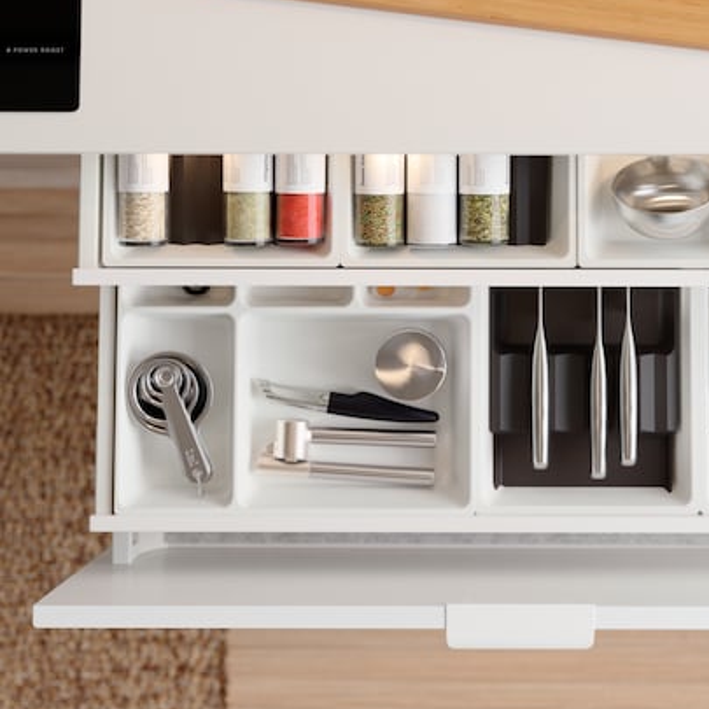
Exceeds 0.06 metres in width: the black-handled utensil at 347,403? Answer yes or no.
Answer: No
